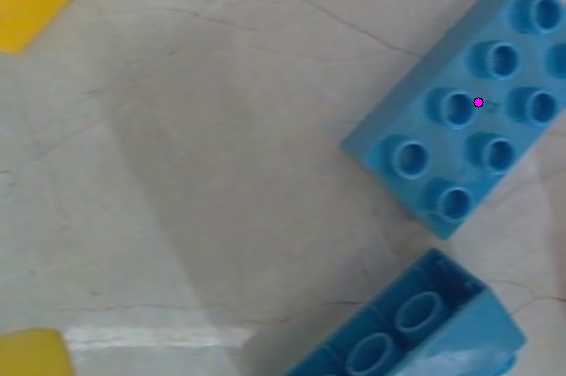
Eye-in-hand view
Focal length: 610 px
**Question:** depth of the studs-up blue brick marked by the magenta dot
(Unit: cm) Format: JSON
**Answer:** {"value_cm": 14.8}

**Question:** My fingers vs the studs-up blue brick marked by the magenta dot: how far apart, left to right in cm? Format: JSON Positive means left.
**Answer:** {"left_cm": -2.6}

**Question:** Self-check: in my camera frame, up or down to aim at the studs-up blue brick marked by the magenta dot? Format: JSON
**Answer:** {"value": "up"}

